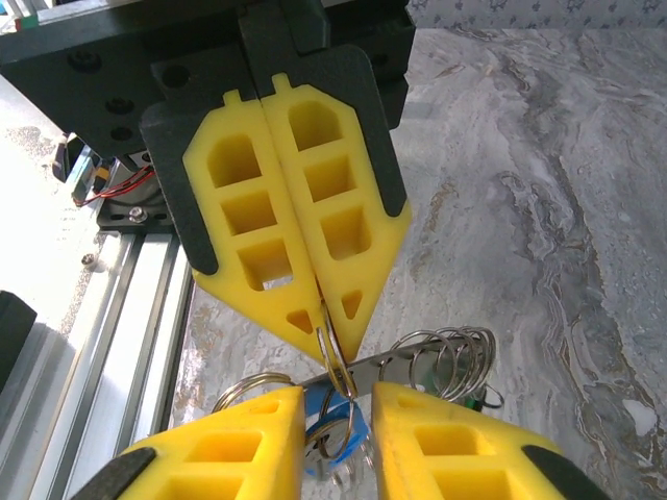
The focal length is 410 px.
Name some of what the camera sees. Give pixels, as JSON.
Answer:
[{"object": "blue key", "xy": [354, 439]}, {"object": "green key", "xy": [477, 401]}]

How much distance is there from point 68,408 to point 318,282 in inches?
9.47

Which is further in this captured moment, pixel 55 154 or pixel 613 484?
pixel 55 154

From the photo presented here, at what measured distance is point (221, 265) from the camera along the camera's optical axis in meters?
0.088

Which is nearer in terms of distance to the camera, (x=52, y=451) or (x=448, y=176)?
(x=52, y=451)

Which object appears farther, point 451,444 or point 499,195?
point 499,195

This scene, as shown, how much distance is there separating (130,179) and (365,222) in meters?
0.317

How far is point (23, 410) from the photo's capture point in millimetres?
245

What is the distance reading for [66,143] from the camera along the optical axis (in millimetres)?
392

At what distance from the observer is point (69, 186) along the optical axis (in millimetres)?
362

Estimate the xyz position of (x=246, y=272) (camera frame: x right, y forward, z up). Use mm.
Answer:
(-20, 91, -5)

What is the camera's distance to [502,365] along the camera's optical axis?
0.270 meters

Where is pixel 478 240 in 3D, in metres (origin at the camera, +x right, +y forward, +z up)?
(0.118, 0.334, 0.009)

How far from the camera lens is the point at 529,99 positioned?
0.463 meters

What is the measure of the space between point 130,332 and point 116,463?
24.4cm

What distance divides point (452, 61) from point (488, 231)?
280 millimetres

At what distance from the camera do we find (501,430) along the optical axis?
0.222ft

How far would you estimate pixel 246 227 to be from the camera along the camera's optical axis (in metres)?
0.097
